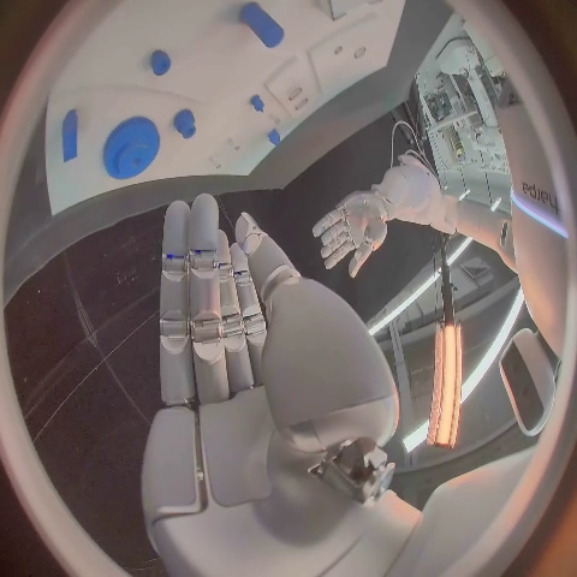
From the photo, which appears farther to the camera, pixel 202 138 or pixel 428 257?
pixel 428 257

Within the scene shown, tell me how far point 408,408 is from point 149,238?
2.818 meters

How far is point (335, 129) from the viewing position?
1.373ft

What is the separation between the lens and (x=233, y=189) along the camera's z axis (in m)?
0.414

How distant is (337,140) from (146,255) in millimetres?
875

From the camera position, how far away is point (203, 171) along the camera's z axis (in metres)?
0.241

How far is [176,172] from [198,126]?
0.074 metres

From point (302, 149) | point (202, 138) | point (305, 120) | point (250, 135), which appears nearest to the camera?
point (202, 138)

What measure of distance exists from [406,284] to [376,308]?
344mm

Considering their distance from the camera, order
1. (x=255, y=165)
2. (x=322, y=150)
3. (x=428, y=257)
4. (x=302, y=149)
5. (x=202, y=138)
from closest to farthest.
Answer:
(x=202, y=138), (x=255, y=165), (x=302, y=149), (x=322, y=150), (x=428, y=257)

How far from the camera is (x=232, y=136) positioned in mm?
210

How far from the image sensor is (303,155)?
512mm

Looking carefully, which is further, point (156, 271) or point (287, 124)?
point (156, 271)

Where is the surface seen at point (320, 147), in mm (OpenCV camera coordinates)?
(142, -428, 520)

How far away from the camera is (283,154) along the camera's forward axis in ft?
1.325

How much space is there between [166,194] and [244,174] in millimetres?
217

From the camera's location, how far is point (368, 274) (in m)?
1.141

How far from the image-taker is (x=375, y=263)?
111.4 cm

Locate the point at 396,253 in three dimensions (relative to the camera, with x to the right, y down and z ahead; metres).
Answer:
(0.892, -0.221, 1.090)

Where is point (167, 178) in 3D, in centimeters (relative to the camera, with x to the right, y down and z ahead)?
(-17.2, -13.1, 18.6)

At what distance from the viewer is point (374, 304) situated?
122.2 centimetres

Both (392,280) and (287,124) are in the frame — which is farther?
(392,280)

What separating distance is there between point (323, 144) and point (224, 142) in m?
0.462
